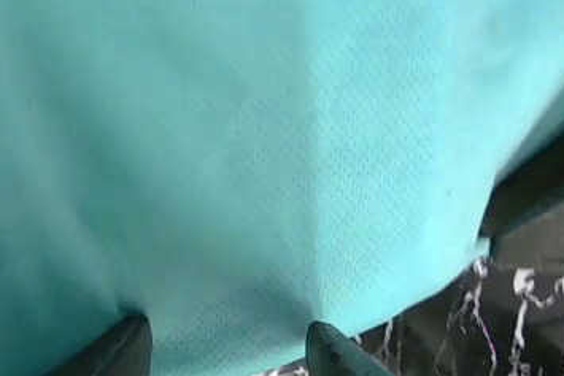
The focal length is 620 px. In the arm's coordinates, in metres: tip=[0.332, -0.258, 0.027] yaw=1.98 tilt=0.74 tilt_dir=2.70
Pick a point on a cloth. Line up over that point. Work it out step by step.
Cloth: at (46, 103)
Where the gripper would land: (217, 332)
Error right in the image ≈ -0.035 m
Error up in the image ≈ 0.058 m
Image right, in the arm's axes = (cos(yaw), sin(yaw)) = (cos(1.98), sin(1.98)) = (-0.398, 0.917)
Image up, in the arm's axes = (-sin(yaw), cos(yaw)) = (-0.917, -0.398)
Move = error right × image right + error up × image up = -0.035 × (-0.398, 0.917) + 0.058 × (-0.917, -0.398) = (-0.039, -0.055) m
Goal = tip + move = (0.332, -0.258) + (-0.039, -0.055) = (0.293, -0.313) m
Length of the move = √((-0.039)² + (-0.055)²) = 0.067 m
Lined up before moving (within 0.02 m)? 0.067 ≥ 0.02, so no
